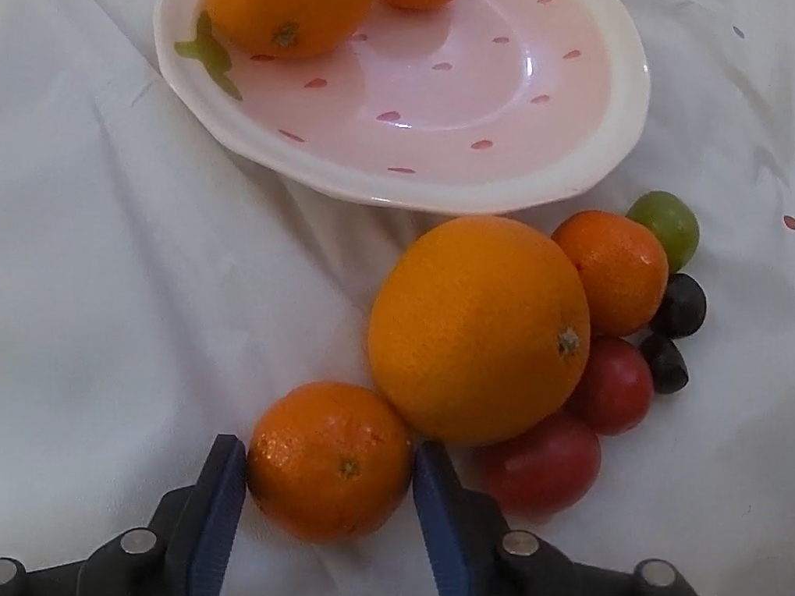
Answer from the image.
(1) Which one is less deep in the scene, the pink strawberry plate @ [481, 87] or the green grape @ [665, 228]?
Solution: green grape
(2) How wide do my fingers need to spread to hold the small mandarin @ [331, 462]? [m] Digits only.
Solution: 0.040
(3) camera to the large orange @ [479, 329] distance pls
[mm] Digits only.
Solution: 103
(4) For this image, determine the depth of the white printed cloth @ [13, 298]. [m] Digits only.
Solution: 0.127
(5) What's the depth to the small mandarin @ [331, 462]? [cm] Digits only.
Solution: 10.8
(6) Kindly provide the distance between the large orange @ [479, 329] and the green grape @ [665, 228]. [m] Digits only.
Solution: 0.099
